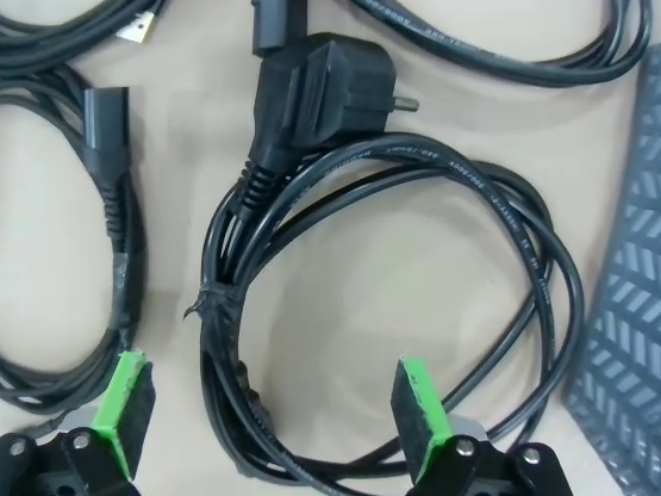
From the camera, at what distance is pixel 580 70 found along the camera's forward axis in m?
0.141

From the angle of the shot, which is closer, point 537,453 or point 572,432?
point 537,453

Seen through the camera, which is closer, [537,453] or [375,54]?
[537,453]

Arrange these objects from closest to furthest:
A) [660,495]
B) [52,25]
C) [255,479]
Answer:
1. [660,495]
2. [52,25]
3. [255,479]

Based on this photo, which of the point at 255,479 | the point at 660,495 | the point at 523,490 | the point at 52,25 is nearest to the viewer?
the point at 523,490

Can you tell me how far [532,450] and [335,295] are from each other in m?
0.106

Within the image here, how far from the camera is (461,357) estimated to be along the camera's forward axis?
0.617 feet

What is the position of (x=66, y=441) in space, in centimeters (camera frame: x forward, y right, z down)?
(8.5, -6.5, 4.8)

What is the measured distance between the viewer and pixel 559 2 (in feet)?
0.495

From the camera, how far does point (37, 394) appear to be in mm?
172

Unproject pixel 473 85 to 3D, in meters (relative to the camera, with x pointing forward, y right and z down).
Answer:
(0.160, 0.057, -0.065)

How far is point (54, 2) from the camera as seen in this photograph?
141mm

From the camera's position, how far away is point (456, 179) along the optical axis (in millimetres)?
164

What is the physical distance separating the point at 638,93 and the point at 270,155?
175 millimetres

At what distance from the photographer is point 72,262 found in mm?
169

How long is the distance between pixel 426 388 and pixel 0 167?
198mm

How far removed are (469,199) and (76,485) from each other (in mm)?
167

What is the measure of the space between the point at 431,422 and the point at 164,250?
124mm

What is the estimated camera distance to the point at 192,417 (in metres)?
0.189

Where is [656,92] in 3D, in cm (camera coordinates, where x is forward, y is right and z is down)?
(14.8, 14.8, -7.1)

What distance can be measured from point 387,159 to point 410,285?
2.10 inches

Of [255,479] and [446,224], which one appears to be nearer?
[446,224]

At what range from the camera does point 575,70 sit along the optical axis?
0.141 metres
